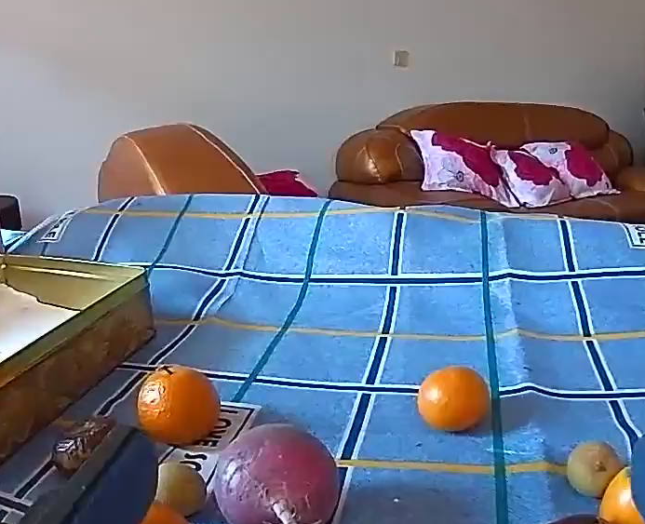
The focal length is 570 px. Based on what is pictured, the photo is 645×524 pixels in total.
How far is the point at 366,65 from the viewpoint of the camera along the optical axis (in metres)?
2.912

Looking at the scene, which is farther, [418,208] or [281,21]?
[281,21]

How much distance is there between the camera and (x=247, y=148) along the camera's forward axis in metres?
2.785

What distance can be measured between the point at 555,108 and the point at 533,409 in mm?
3340

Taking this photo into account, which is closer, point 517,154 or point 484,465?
point 484,465

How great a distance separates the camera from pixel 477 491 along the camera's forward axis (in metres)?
0.249

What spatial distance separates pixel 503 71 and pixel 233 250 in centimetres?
318.3

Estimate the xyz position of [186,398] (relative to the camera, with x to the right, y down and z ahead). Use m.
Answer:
(-0.073, 0.071, 0.291)

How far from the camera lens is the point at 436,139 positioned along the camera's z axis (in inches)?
104.68

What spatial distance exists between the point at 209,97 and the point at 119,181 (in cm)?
107.2

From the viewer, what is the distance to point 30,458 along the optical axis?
27.9 cm

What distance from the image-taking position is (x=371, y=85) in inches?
116.41

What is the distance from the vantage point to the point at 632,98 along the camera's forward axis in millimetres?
3806

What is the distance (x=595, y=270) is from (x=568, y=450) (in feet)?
0.761

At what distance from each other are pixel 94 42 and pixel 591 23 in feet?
10.516

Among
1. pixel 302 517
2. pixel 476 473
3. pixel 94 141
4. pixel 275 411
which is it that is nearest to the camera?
pixel 302 517

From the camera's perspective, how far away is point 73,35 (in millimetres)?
2285

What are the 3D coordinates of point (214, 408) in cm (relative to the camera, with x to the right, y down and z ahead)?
(-6.0, 7.9, 30.2)

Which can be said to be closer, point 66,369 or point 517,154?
point 66,369

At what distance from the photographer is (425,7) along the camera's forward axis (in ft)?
9.698

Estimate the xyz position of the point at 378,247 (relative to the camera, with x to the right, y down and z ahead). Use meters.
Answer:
(0.050, -0.013, 0.514)

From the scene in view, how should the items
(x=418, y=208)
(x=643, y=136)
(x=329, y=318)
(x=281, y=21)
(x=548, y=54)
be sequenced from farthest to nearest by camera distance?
(x=643, y=136)
(x=548, y=54)
(x=281, y=21)
(x=418, y=208)
(x=329, y=318)

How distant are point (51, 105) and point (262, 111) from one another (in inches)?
40.89
